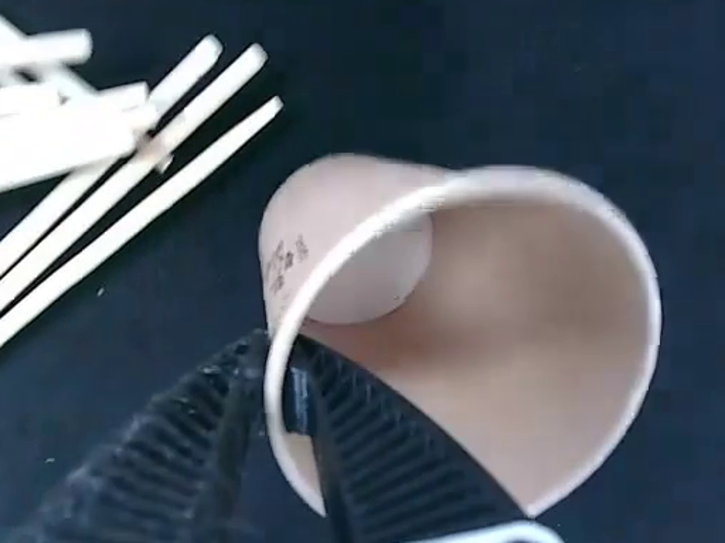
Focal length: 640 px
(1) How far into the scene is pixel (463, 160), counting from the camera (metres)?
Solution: 0.21 metres.
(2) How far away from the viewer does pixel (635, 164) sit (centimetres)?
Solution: 23 centimetres.
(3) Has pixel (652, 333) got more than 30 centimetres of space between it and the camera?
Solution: No.
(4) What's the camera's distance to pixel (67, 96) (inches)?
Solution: 7 inches.
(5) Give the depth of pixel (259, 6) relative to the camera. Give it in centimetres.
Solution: 19 centimetres.
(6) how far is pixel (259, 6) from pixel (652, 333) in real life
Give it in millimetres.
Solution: 137 millimetres.
